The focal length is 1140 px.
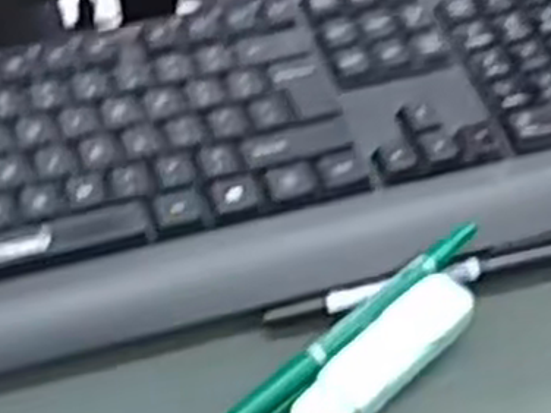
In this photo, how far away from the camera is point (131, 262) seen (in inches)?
18.48

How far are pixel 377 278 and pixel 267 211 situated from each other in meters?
0.054

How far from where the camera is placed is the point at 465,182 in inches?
19.52

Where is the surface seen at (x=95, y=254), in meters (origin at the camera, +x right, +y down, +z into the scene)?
(-0.074, 0.020, 0.469)

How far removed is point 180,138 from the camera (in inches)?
19.57

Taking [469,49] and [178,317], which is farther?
[469,49]

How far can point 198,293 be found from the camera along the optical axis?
0.467 meters

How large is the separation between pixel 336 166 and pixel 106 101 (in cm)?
10.7

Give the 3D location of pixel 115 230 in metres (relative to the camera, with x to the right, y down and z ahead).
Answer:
(-0.066, 0.010, 0.469)

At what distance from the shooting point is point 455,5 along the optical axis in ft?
1.813

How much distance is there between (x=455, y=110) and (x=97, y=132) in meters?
0.158

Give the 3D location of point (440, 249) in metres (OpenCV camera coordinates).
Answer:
(0.068, 0.018, 0.471)

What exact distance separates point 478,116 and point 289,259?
110 mm

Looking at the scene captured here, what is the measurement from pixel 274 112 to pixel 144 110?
0.188 ft

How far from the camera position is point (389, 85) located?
52.3 centimetres

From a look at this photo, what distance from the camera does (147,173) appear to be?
1.590ft

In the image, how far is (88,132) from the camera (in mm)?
497

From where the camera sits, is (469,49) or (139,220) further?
(469,49)

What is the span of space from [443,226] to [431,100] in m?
0.066

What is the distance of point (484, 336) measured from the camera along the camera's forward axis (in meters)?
0.459

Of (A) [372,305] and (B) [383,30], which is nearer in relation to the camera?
(A) [372,305]
